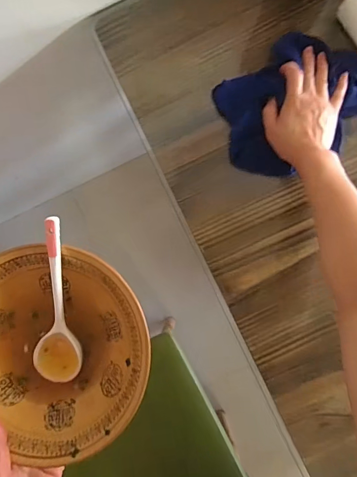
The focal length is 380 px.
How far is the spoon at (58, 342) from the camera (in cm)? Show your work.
Opposite edges: (58, 217), (57, 382)
Physical size parallel to the image plane ≈ 16.2 cm
Size in the image = √((58 - 57)² + (382 - 217)²) = 165 px
Depth = focal length · physical size / size in the image = 380 · 16.2 / 165 = 37.3 cm
